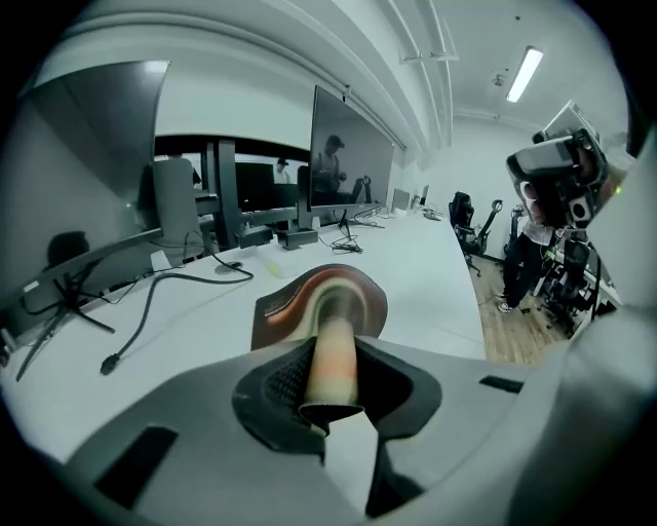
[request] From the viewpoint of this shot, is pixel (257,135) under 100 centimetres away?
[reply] Yes
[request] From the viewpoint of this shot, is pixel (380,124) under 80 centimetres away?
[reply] No
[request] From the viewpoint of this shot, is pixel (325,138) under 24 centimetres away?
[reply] No
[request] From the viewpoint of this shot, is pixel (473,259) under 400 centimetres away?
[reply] Yes
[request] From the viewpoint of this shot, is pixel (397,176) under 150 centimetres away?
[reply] No
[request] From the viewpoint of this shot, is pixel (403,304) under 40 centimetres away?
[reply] Yes
